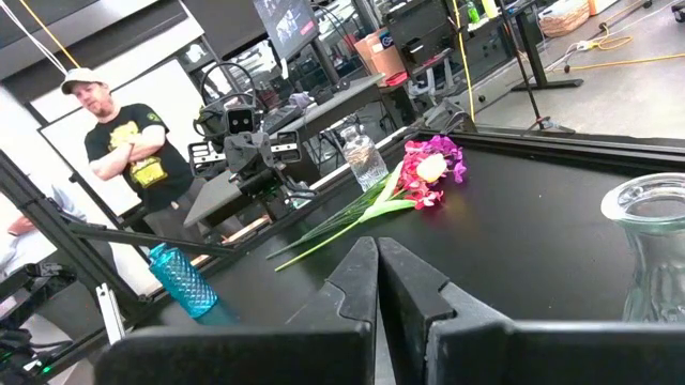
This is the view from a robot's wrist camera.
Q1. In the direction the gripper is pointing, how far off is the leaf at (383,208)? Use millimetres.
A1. 413 mm.

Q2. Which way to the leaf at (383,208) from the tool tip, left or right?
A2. Right.

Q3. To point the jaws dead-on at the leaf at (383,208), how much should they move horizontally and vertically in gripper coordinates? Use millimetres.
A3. 44 mm to the right, 163 mm down.

